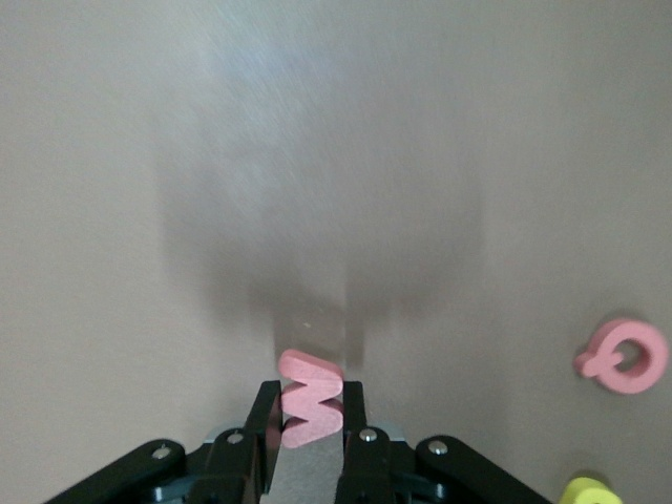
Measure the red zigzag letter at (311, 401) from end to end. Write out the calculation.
Physical span: about 3.1 cm
Edge pixels: (309, 355), (314, 440)
Span in pixels = sqrt((314 - 309)^2 + (440 - 355)^2) = 85 px
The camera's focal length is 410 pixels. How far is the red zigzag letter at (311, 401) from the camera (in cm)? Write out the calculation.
Depth = focal length * physical span / span in pixels = 410 * 3.1 / 85 = 15.0 cm
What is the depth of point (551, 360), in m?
0.186
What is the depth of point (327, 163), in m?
0.174
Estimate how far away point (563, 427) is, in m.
0.189
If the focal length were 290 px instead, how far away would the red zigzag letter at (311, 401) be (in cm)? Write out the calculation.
Depth = focal length * physical span / span in pixels = 290 * 3.1 / 85 = 10.6 cm
